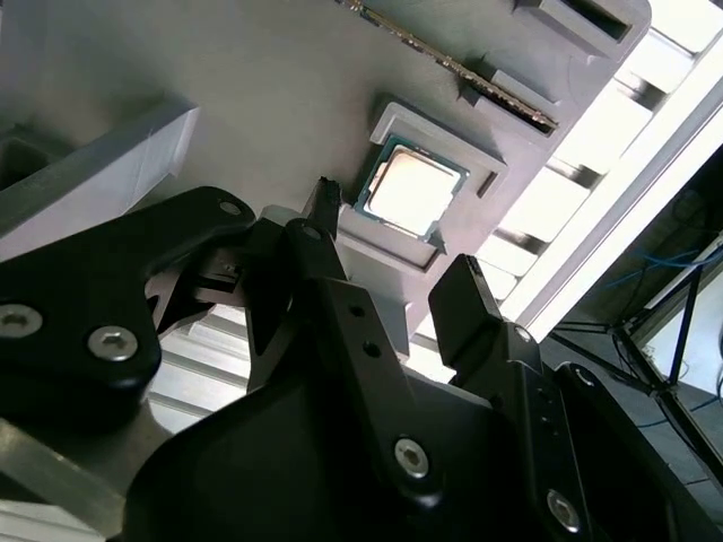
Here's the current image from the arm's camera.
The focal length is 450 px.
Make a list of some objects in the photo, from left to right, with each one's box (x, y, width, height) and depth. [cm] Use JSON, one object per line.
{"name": "black metal frame", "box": [0, 180, 722, 362], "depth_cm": 6.9}
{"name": "black metal frame", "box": [549, 265, 174, 230], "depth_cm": 102.8}

